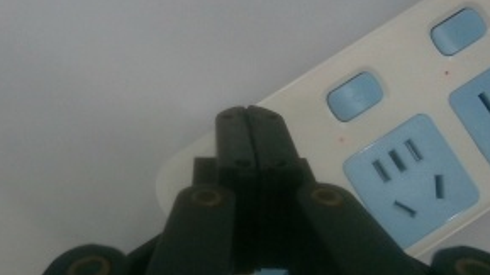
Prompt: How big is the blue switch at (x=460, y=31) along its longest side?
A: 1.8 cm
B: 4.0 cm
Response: A: 1.8 cm

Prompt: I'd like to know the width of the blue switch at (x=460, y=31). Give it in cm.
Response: 1.2 cm

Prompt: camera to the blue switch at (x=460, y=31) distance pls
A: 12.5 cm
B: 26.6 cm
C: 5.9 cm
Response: A: 12.5 cm

